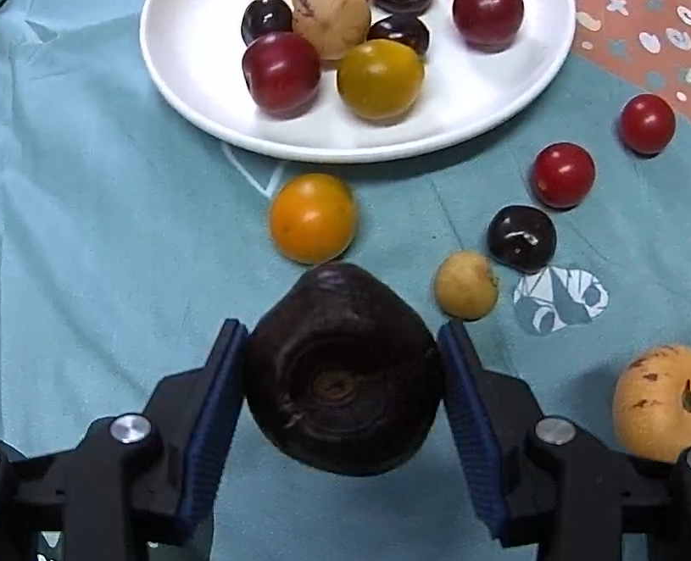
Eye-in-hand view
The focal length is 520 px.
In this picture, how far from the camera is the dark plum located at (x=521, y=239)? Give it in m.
0.214 metres

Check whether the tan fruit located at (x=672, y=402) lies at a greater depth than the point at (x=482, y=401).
yes

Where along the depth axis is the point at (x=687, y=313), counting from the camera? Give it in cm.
21.3 centimetres

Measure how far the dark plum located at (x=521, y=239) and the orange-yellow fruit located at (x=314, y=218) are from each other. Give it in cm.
8.9 centimetres

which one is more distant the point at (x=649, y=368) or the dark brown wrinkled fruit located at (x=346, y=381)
the point at (x=649, y=368)

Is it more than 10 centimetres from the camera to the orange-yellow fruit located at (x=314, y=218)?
yes

